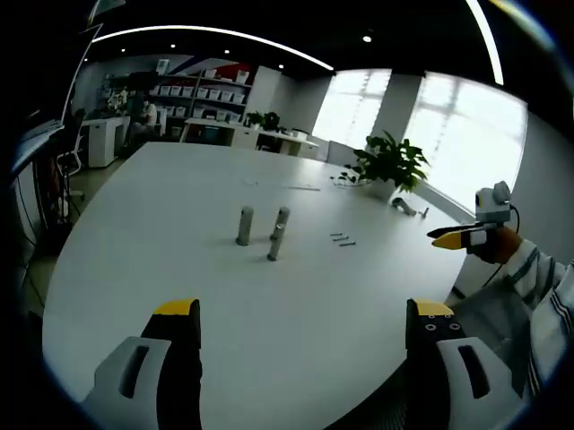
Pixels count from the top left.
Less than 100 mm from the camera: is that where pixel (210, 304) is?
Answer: No.
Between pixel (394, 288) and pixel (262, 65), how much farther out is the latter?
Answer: Approximately 3763 mm.
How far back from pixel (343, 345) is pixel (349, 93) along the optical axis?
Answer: Approximately 2861 mm.
